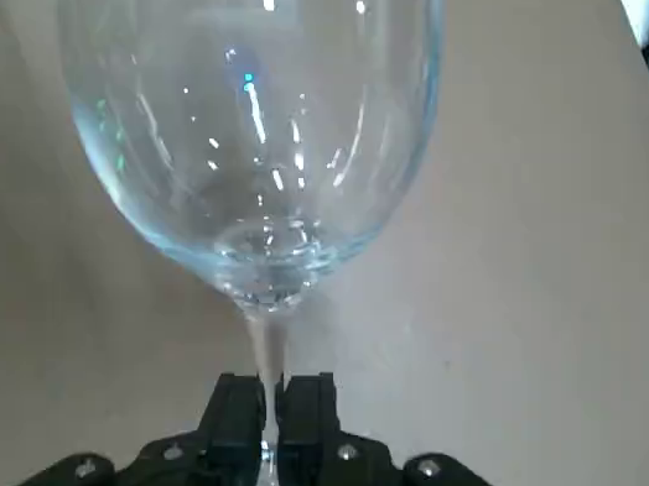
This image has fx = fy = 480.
depth of pixel (378, 336)
Measure in inches. Answer: 14.2
Camera-to-pixel (95, 335) range in inches? Answer: 13.4
For the log: distance between pixel (172, 277) and pixel (561, 249) in inches? Answer: 11.7
Find the depth of pixel (172, 277). Measure in inches. Answer: 13.7
how far away is pixel (378, 336) from pixel (363, 236)
Measure in inches. Answer: 3.0
Estimate the camera's range to pixel (554, 116). Measure in inches. Answer: 14.9
Measure how far pixel (554, 116) and pixel (95, 335) are from each other. Measure in inches. Answer: 15.1
